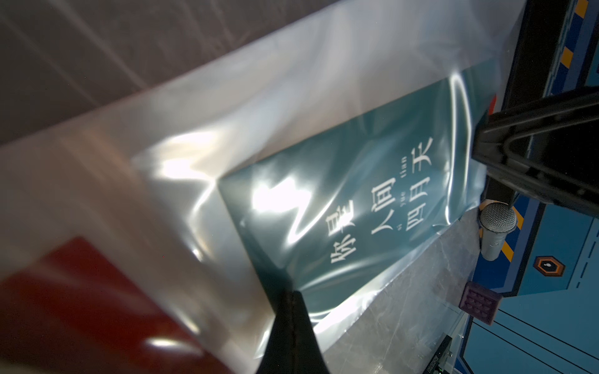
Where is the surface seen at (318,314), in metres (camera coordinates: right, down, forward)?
(0.014, 0.069, 0.118)

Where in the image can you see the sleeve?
[279, 200]

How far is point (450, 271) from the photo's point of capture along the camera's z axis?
339 mm

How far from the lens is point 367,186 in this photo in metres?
0.09

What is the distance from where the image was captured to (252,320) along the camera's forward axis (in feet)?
0.31

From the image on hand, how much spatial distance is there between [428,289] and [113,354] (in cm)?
32.5

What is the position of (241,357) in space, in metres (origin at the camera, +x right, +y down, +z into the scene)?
(-0.023, 0.074, 0.095)

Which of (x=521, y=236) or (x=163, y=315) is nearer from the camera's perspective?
(x=163, y=315)

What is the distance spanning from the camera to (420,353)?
1.070 ft

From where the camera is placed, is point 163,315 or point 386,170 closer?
point 163,315

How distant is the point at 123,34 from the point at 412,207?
5.43 inches

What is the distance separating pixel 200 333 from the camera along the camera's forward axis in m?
0.08

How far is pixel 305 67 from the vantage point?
66mm

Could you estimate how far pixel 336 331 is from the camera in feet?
0.47

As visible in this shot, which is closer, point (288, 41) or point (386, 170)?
point (288, 41)

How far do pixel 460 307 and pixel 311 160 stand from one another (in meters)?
0.59

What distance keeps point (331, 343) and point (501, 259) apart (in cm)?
62.5

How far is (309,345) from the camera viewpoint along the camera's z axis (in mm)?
64

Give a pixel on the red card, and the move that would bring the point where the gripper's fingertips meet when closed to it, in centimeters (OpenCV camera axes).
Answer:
(81, 308), offset (-5.7, -1.9, -3.9)
